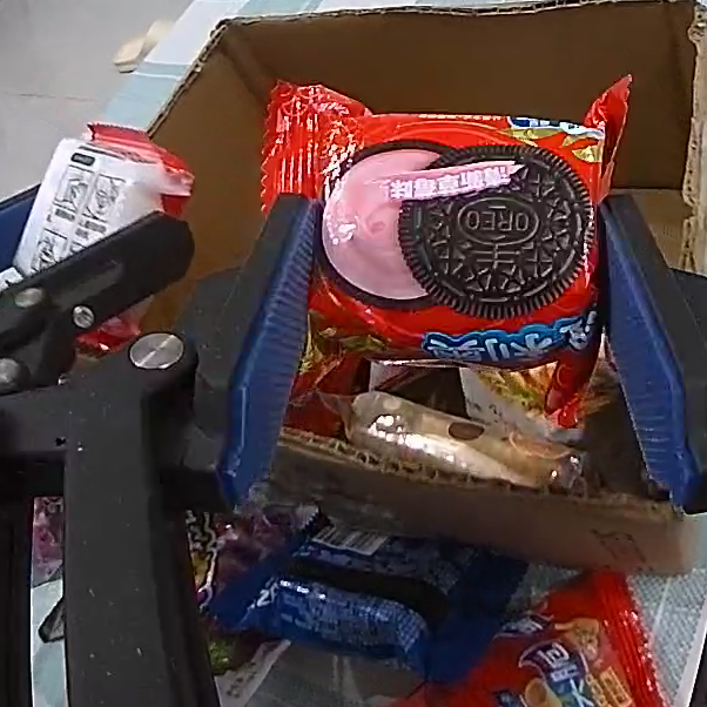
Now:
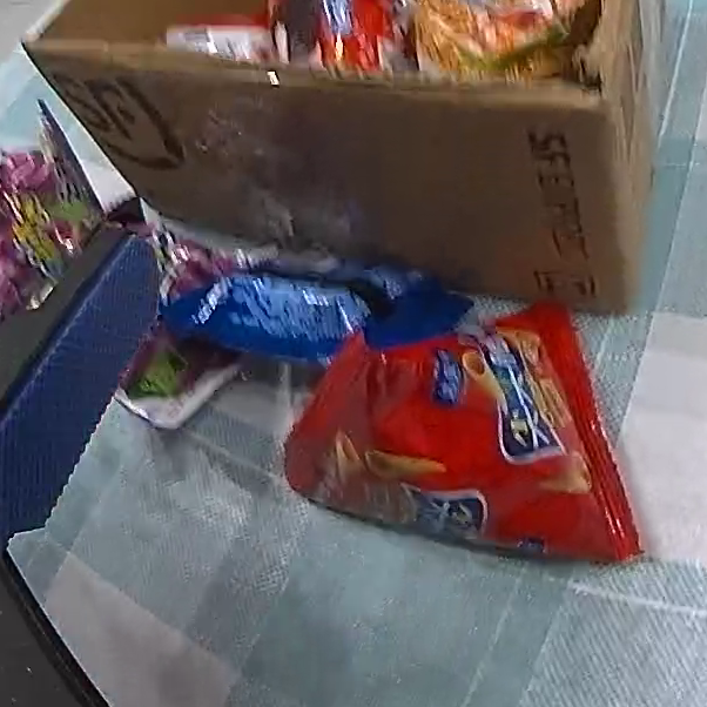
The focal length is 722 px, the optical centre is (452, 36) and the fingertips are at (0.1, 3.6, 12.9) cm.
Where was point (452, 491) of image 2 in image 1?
out of view
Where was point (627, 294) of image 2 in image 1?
[684, 563]
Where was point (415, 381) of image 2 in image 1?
out of view
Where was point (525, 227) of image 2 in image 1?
[579, 542]
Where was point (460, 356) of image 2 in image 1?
[522, 692]
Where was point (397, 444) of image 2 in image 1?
out of view
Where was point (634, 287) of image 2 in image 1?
[691, 558]
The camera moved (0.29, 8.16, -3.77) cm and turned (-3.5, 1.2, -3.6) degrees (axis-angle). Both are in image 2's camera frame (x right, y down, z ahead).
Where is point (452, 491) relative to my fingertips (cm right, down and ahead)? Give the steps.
In image 1: out of view, so can't triangulate
Depth: about 16.8 cm
Right of the camera: about 0.0 cm
Down from the camera: about 12.4 cm
From the fingertips = (right, down, depth) - fingertips = (0.0, 12.4, 16.8) - (0.1, 3.6, 12.9) = (-0.1, 8.8, 3.9) cm
Would closing now pinch that exact spot? no
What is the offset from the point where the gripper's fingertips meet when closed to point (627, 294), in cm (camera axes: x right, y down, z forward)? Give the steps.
In image 1: (684, 563)
Lens distortion: too large to triangulate
Depth: about 23.2 cm
Right of the camera: about 6.0 cm
Down from the camera: about 8.9 cm
From the fingertips = (right, down, depth) - fingertips = (6.0, 8.9, 23.2) - (0.1, 3.6, 12.9) = (5.9, 5.3, 10.3) cm
Would closing now pinch that exact spot? no
